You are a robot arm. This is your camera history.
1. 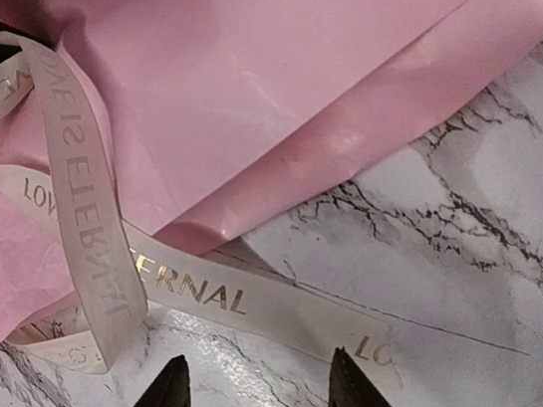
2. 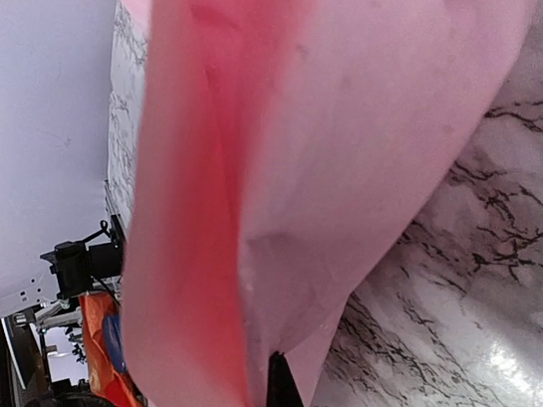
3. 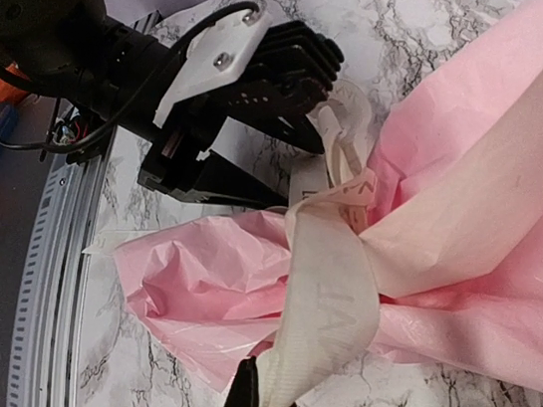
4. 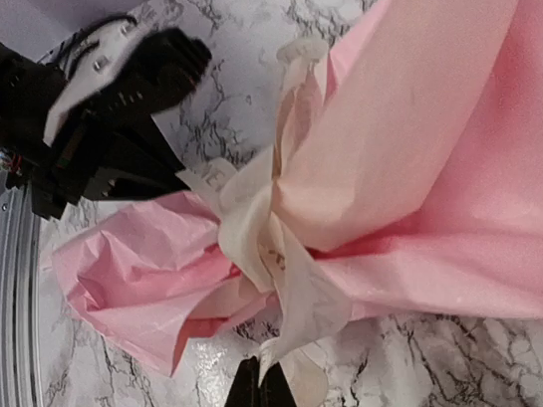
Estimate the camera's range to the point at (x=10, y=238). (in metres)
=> The camera is 0.30 m from the point at (x=10, y=238).
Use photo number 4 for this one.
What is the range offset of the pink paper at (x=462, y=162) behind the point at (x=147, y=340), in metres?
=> The pink paper at (x=462, y=162) is farther by 0.04 m.
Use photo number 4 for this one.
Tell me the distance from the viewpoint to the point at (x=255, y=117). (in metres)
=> Somewhere near 0.26 m.
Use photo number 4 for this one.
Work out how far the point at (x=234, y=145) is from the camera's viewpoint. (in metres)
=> Estimated at 0.25 m.
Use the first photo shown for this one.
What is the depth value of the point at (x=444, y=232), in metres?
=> It's 0.12 m away.
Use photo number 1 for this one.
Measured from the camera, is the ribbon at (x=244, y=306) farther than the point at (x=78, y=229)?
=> yes
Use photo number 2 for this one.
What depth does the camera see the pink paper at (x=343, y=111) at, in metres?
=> Close to 0.09 m.
